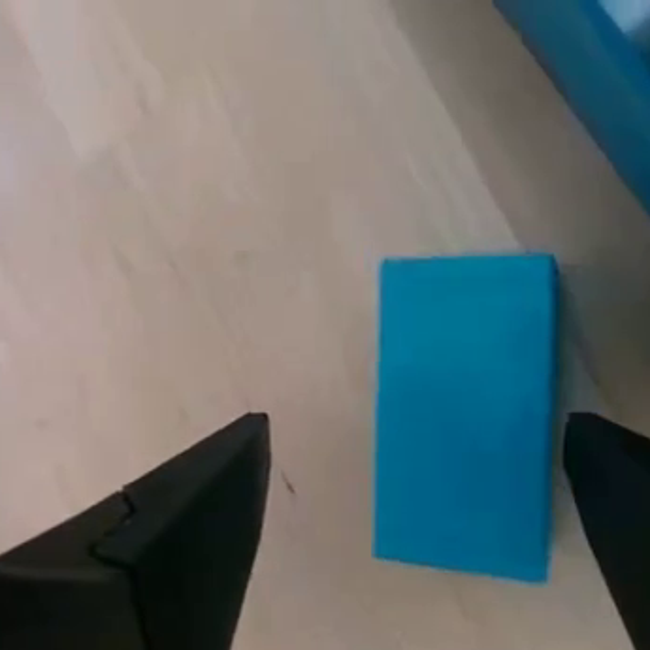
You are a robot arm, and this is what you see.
What would the flat blue block measure tip to tip?
At its longest, the flat blue block measures roughly 2.3 inches.

From this photo, how wide is the flat blue block?
The real-world width of the flat blue block is close to 1.3 inches.

